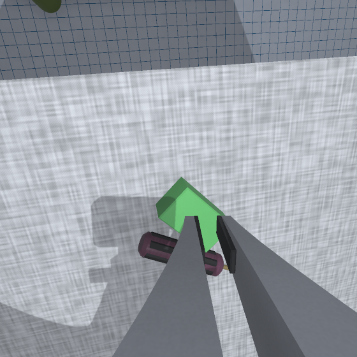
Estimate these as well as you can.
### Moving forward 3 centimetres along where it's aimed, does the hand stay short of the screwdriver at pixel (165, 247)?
Yep.

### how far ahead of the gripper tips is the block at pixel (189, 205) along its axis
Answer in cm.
Approximately 6 centimetres.

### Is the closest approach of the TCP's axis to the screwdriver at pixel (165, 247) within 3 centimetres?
Nope.

